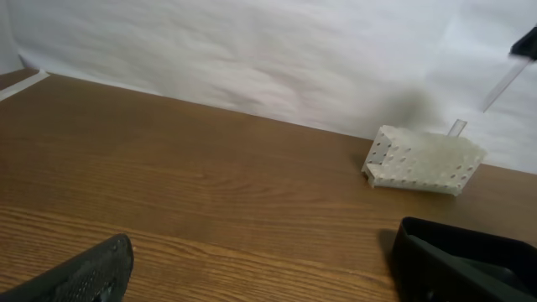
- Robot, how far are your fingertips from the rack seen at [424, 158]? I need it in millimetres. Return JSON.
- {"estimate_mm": 442}
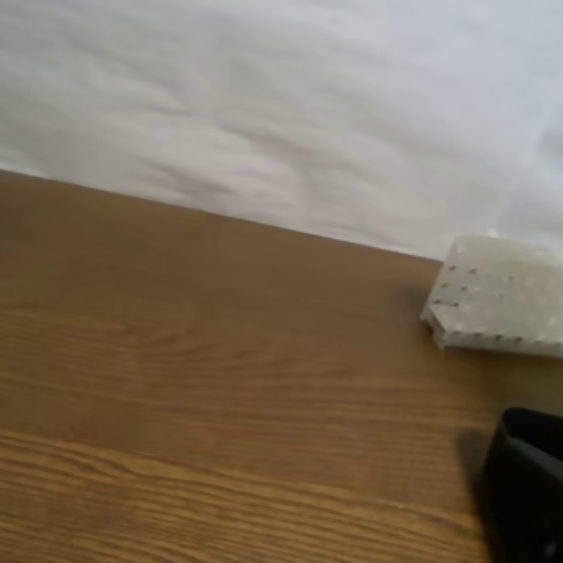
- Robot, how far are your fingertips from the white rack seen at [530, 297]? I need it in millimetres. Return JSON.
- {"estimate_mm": 441}
